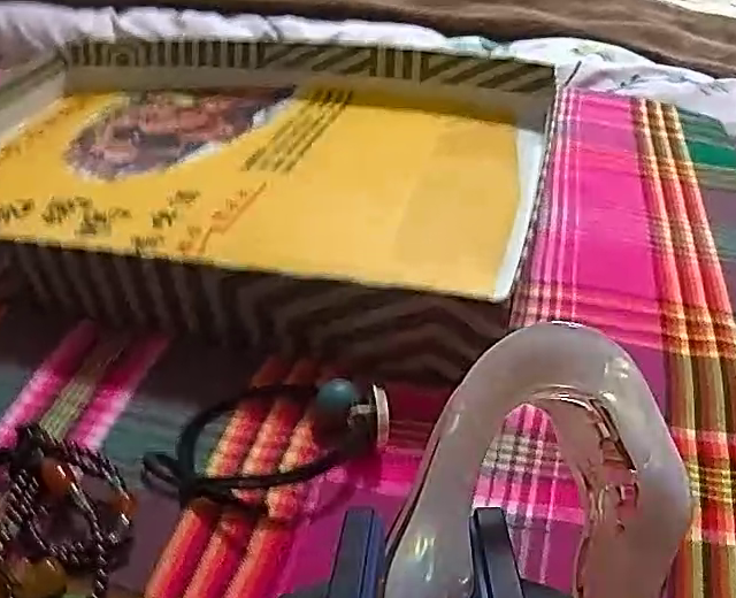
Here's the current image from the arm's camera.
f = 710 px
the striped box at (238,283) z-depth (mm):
213
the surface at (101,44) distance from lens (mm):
437
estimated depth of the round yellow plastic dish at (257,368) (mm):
Not in view.
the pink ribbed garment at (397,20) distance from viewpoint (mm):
No pink ribbed garment in this image.
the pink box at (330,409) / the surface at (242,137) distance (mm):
No pink box visible.
